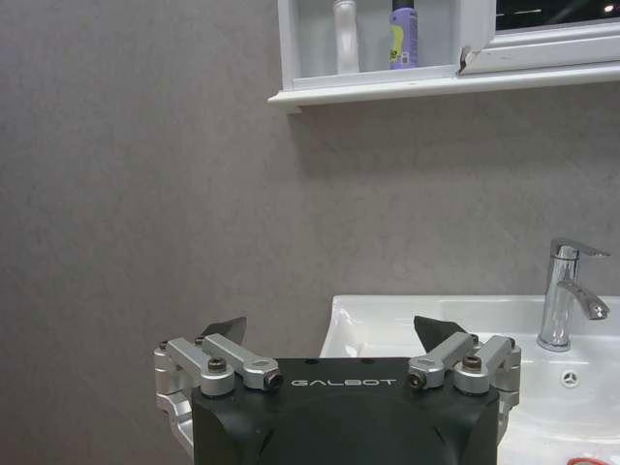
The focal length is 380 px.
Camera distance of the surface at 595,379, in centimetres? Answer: Approx. 60.8 centimetres
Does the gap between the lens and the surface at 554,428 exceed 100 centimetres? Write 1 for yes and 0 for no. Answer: 0
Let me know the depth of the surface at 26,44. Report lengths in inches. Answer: Approx. 31.4 inches
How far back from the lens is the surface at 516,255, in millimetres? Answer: Approx. 709 millimetres
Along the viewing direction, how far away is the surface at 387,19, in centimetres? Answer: Approx. 66.5 centimetres
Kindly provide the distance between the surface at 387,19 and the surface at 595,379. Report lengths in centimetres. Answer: Approx. 69.5 centimetres
